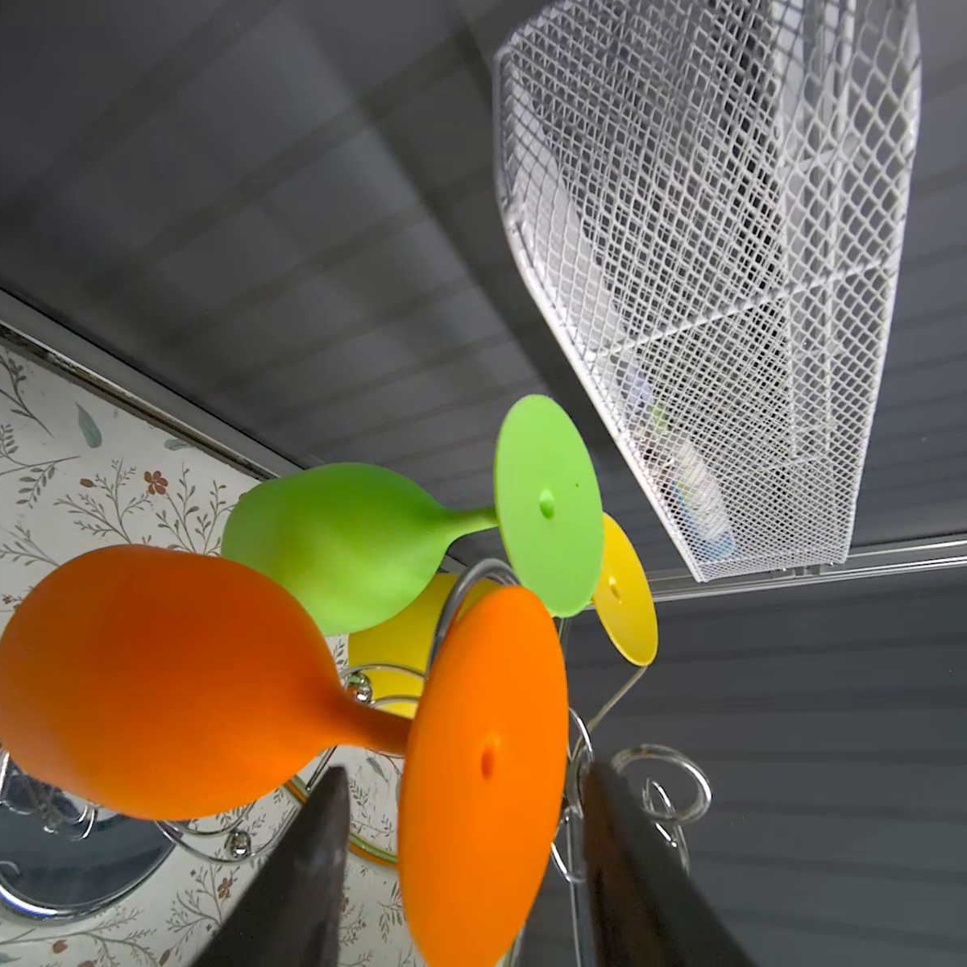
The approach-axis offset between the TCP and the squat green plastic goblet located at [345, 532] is 0.139 m.
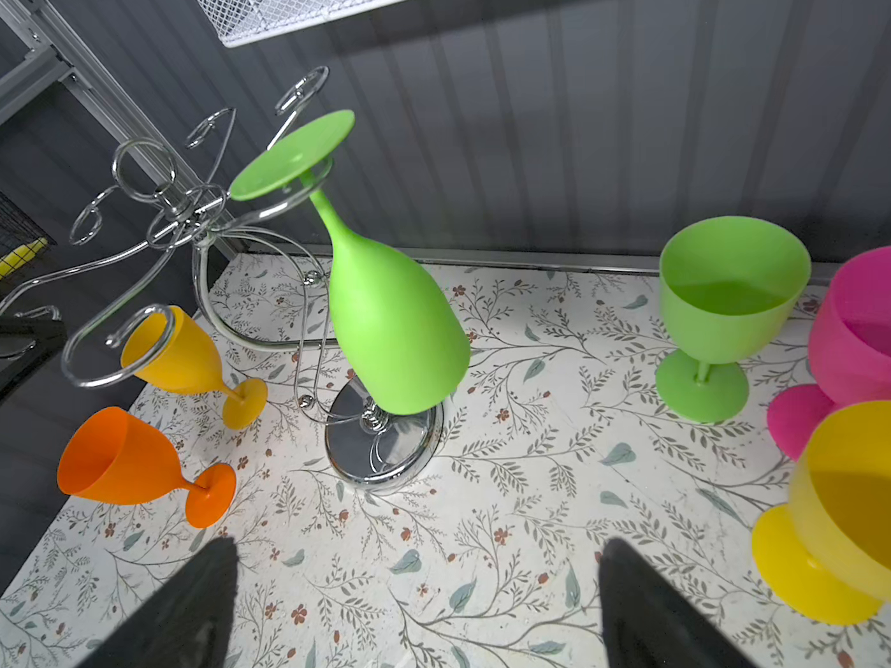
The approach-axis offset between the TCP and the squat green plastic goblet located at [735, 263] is 0.243 m.
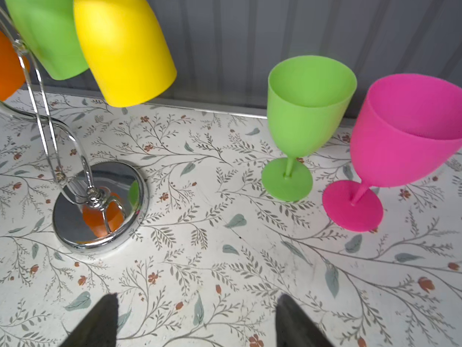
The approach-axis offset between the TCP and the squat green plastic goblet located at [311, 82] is 0.239 m.
